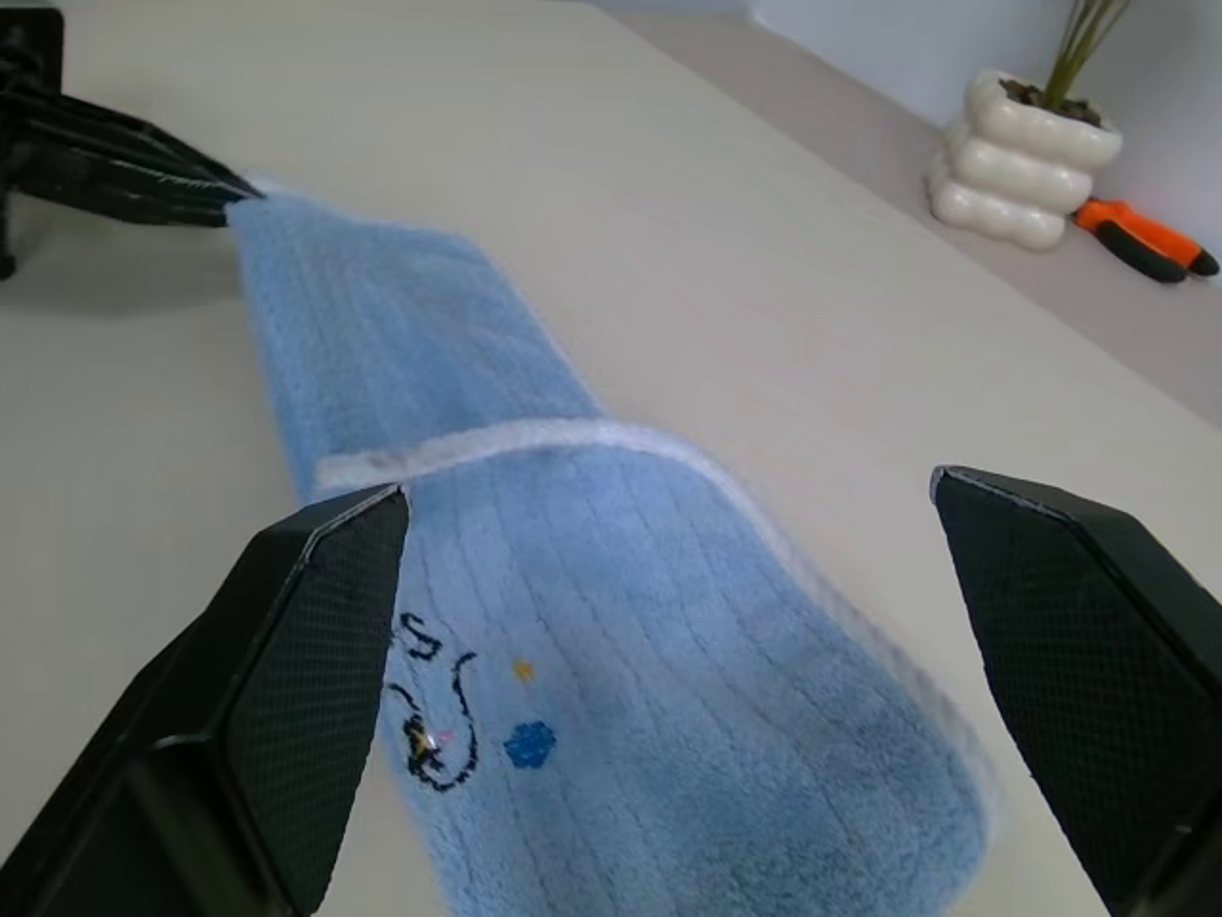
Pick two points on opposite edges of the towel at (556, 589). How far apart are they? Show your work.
Physical span ≈ 12.4 cm
Opposite edges: (387, 756), (698, 451)
Apparent span = √((698 − 387)² + (756 − 451)²) = 436 px
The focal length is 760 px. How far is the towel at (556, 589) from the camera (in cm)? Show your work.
Distance = focal length × physical span ÷ apparent span = 760 × 12.4 ÷ 436 = 21.6 cm
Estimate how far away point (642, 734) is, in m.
0.18
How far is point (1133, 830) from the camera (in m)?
0.07
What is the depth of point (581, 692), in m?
0.18
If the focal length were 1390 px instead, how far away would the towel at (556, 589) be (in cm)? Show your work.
Distance = focal length × physical span ÷ apparent span = 1390 × 12.4 ÷ 436 = 39.5 cm
